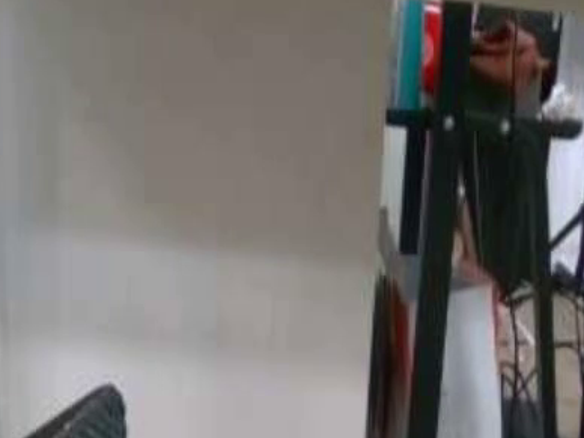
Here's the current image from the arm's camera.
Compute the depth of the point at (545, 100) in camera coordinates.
Approximately 101.3 centimeters.
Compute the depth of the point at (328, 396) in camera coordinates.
Approximately 86.0 centimeters.
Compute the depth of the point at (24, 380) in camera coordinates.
Approximately 89.4 centimeters.
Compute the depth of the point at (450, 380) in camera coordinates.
Approximately 106.2 centimeters.
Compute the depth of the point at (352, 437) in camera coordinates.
Approximately 86.3 centimeters.
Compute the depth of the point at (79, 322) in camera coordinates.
Approximately 87.7 centimeters.
